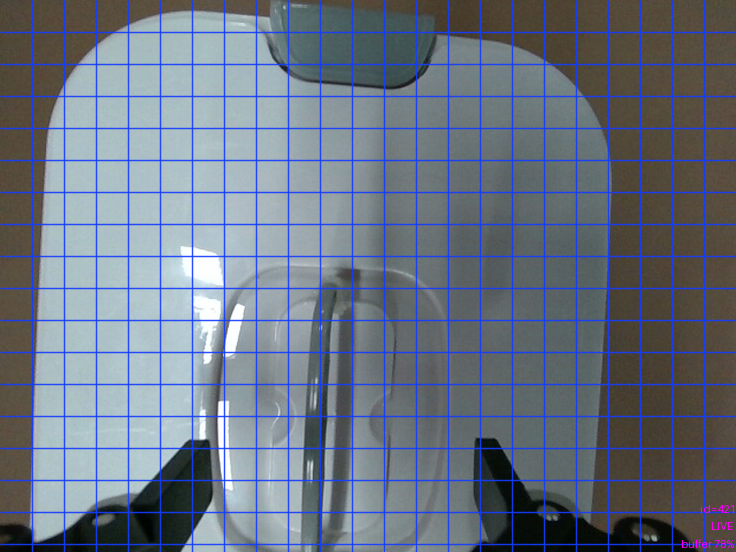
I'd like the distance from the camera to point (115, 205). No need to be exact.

7 in

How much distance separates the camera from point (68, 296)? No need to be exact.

7 in

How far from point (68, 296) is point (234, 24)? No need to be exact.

5 in

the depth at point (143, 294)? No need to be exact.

7 in

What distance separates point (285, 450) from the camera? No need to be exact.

7 in

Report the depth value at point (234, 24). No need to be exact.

7 in

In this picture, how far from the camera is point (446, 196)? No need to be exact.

8 in

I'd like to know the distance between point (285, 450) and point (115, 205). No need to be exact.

5 in

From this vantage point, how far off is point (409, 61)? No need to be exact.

8 in

